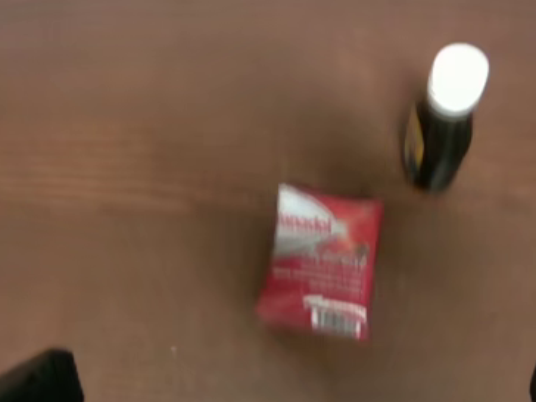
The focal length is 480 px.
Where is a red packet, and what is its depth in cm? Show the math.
Location: (317, 289)
Opposite edges: (310, 331), (333, 196)
Apparent size = sqrt((333 - 310)**2 + (331 - 196)**2) = 137 px
Physical size ~ 8.7 cm
Distance from the camera = focal length * physical size / apparent size = 480 * 8.7 / 137 = 30.5 cm
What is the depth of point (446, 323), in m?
0.308
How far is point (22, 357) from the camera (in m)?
0.320
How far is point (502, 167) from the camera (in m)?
0.350
